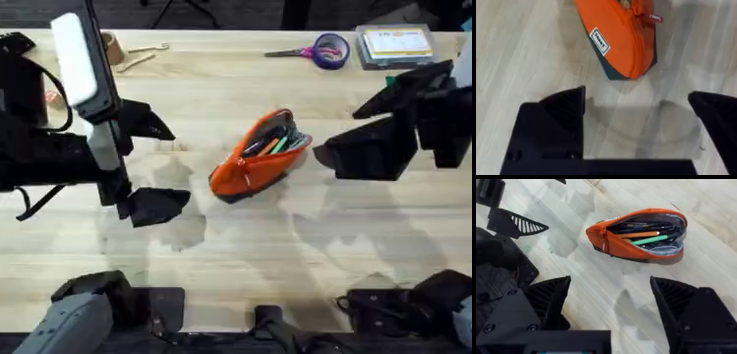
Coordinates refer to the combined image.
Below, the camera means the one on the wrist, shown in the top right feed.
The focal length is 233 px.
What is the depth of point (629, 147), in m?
0.331
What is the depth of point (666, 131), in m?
0.332
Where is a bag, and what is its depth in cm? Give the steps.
Location: (614, 24)
Edge pixels: (583, 24), (653, 6)
Span in pixels = sqrt((653 - 583)**2 + (24 - 6)**2) = 72 px
Physical span ~ 9.7 cm
Distance = focal length * physical span / span in pixels = 233 * 9.7 / 72 = 31.4 cm
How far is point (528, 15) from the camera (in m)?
0.390
